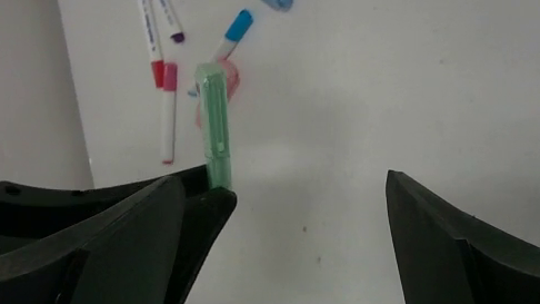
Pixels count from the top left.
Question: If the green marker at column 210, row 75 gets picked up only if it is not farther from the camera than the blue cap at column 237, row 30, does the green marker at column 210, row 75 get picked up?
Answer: yes

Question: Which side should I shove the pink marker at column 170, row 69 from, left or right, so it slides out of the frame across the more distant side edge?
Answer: left

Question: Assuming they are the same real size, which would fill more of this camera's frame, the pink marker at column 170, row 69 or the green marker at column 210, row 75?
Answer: the green marker

